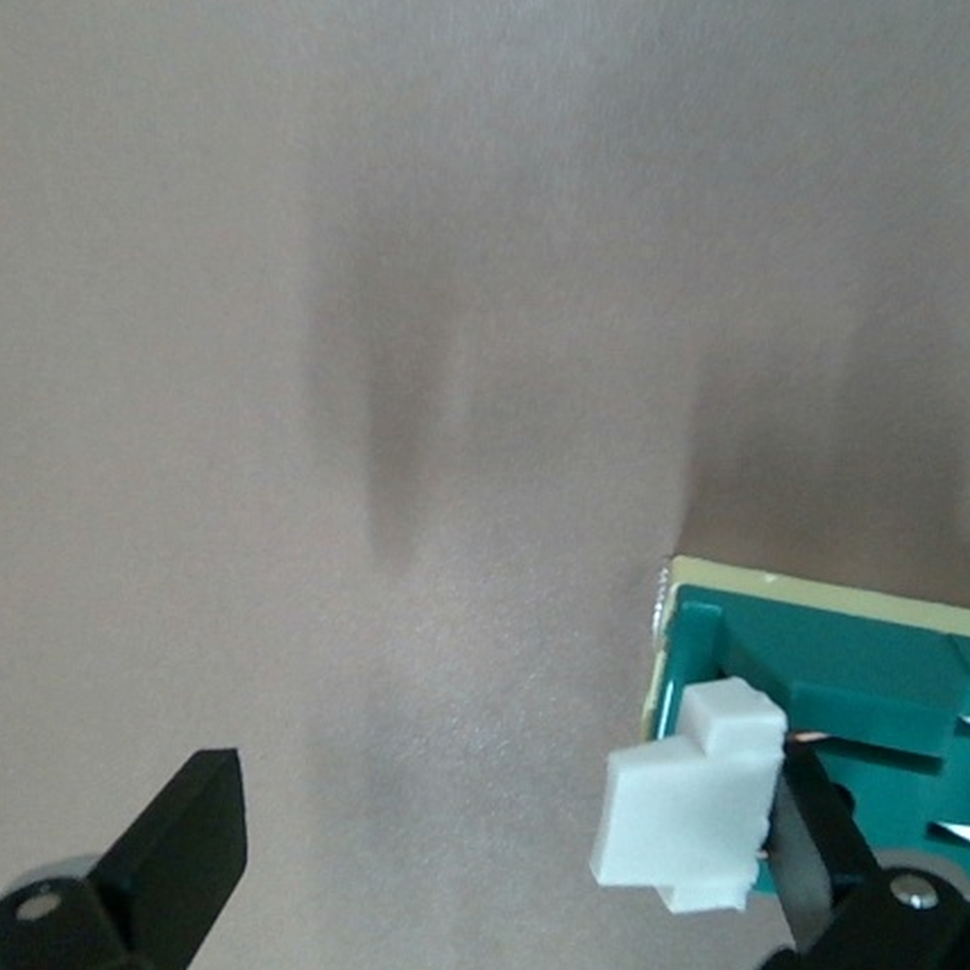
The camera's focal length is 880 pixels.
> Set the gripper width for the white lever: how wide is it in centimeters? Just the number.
2.6
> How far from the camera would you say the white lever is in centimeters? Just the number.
13.7
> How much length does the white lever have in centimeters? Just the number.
3.8
